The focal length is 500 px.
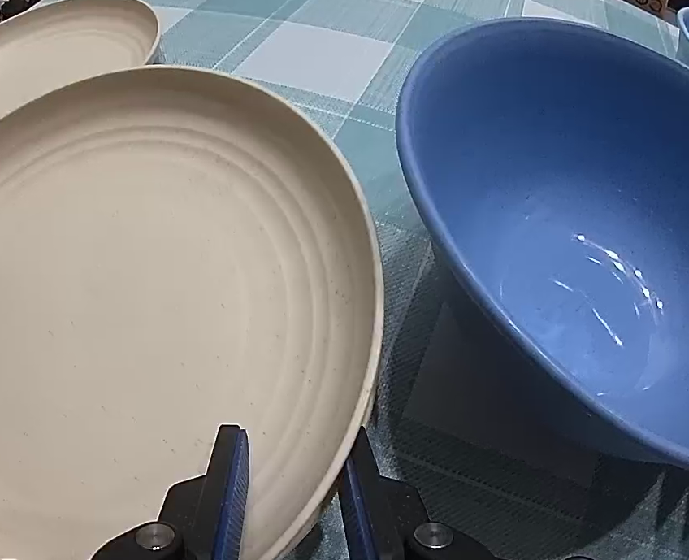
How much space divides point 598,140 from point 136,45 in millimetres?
266

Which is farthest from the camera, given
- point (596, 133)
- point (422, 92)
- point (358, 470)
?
point (596, 133)

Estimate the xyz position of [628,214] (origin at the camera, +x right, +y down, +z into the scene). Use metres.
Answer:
(0.124, -0.030, 0.191)

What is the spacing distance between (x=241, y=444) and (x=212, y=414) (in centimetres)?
3.1

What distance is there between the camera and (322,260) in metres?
0.15

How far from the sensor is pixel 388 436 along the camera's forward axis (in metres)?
0.16

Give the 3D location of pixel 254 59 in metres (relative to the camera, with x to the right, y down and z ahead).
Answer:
(-0.051, -0.133, 0.276)

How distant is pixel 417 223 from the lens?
21.2 cm

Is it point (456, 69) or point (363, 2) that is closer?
point (456, 69)

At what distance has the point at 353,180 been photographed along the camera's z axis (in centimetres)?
14.5

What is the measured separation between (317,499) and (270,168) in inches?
4.27

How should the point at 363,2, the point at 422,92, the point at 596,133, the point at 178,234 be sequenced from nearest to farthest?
1. the point at 422,92
2. the point at 178,234
3. the point at 596,133
4. the point at 363,2

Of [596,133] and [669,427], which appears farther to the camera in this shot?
[596,133]

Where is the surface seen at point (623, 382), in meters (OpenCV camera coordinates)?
(0.106, 0.036, 0.164)

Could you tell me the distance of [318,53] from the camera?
0.28 m

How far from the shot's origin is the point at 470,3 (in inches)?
13.31

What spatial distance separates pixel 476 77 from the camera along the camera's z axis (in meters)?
0.16

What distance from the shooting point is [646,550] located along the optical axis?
14.0 centimetres

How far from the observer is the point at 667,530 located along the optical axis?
14.4 cm

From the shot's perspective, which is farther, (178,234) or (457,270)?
(178,234)

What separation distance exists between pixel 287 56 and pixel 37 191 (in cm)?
17.2

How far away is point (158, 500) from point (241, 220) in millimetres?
93

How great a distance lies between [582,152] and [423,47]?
0.481 ft
